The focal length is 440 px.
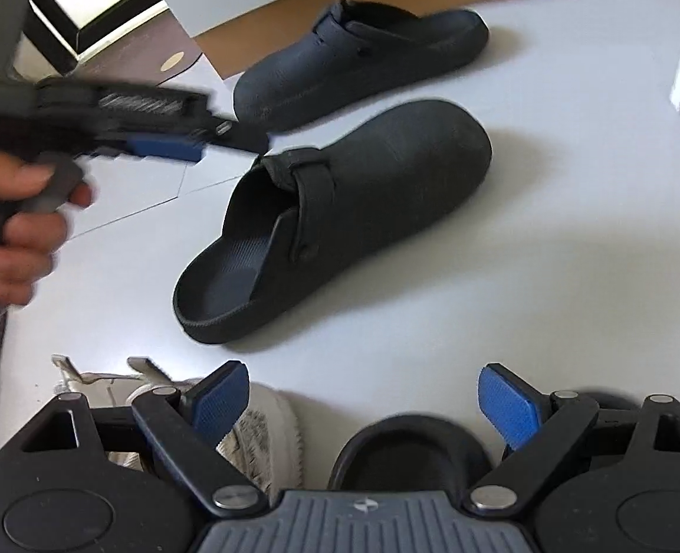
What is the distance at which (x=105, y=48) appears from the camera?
0.99m

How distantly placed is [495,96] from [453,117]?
3.86 inches

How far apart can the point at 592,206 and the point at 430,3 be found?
1.135 feet

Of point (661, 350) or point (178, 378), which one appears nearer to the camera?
point (661, 350)

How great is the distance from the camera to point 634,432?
2.68 inches

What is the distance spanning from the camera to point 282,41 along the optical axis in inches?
20.29

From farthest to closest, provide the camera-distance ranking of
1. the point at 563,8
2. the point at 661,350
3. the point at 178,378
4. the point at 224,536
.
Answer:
the point at 563,8 → the point at 178,378 → the point at 661,350 → the point at 224,536

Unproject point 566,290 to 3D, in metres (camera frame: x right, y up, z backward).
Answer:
(0.149, -0.010, -0.263)

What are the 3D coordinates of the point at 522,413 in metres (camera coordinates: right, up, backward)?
(0.043, -0.033, -0.095)

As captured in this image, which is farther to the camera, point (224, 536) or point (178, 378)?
point (178, 378)

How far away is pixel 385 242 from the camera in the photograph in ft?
1.07

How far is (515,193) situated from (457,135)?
64 millimetres

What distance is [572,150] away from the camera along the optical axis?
31.3 centimetres

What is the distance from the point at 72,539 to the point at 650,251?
1.081 ft

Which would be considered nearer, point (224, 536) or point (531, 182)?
point (224, 536)

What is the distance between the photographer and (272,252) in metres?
0.29

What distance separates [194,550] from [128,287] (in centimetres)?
45.0

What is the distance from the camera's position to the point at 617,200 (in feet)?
0.91

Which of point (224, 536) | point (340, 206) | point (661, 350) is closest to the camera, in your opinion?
point (224, 536)

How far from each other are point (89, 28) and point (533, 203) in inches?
48.79

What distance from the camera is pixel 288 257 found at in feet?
0.98

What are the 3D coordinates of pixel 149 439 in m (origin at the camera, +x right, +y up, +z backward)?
(-0.037, -0.031, -0.075)

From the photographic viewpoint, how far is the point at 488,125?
1.179ft
